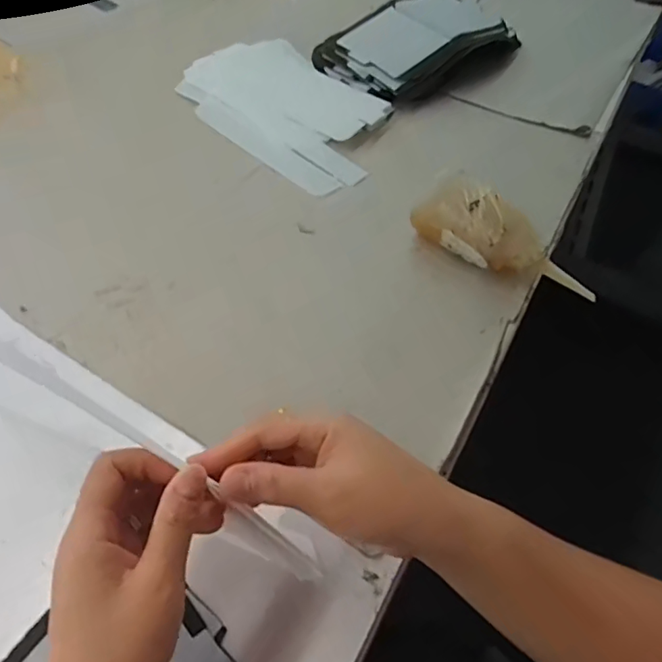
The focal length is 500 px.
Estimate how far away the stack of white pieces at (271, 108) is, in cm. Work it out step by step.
Edge pixels: (190, 65), (366, 174)
Actual size ≈ 25.1 cm
Size in the image = sqrt((366 - 190)^2 + (174 - 65)^2) = 207 px
Depth = focal length * actual size / size in the image = 500 * 25.1 / 207 = 60.6 cm
